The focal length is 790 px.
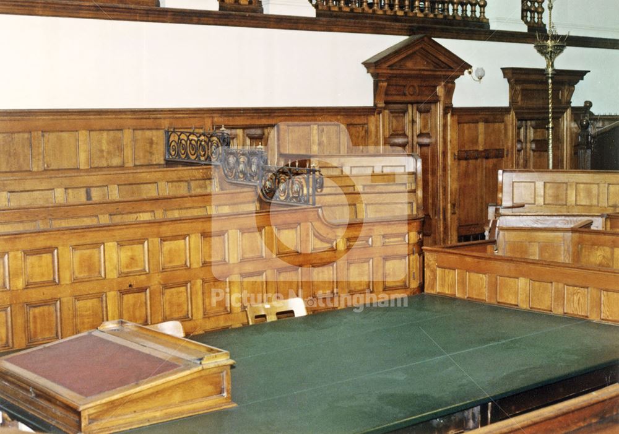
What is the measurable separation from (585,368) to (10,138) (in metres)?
6.29

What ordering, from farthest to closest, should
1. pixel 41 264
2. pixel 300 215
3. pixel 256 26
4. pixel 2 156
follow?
pixel 256 26, pixel 2 156, pixel 300 215, pixel 41 264

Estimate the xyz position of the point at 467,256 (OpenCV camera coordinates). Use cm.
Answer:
(94, 24, 469)

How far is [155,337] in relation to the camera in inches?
123

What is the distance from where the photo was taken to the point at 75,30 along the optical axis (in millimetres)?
8086

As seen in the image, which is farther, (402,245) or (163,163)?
(163,163)

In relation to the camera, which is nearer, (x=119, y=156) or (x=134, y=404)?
(x=134, y=404)

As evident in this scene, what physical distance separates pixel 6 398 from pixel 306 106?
7271 mm

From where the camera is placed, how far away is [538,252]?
6.90 m

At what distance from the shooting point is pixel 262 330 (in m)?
3.86

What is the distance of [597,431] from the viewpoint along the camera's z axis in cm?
227

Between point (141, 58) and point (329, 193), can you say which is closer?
point (329, 193)

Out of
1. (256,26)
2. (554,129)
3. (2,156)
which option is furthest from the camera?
(554,129)

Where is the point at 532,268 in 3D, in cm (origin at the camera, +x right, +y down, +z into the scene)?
(124, 29, 439)

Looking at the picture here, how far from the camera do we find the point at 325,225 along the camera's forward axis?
615 centimetres

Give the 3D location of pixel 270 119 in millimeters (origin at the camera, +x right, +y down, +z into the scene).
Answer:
(-473, -1176, 9500)

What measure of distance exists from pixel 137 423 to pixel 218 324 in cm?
312

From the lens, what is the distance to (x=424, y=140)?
36.5 feet

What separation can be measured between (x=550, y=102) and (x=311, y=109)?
11.8 ft

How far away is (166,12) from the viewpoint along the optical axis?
8.64 metres

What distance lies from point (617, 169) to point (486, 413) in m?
8.97

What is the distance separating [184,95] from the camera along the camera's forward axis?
8844mm

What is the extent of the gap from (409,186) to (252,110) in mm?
2816
